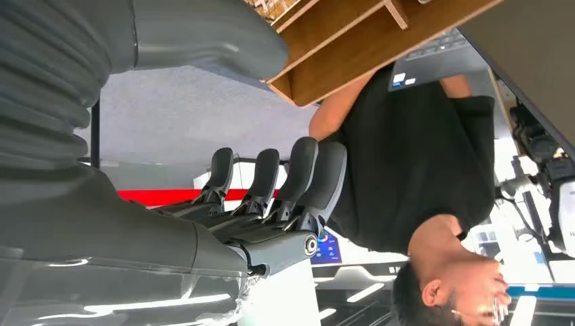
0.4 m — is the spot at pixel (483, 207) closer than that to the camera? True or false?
False
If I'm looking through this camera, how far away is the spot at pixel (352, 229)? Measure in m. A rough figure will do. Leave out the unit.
0.71
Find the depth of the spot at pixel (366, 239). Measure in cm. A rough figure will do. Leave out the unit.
70
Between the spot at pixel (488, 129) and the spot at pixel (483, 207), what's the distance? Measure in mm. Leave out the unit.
200
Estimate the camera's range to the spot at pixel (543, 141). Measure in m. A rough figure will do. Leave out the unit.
1.46
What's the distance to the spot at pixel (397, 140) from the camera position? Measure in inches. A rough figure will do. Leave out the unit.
27
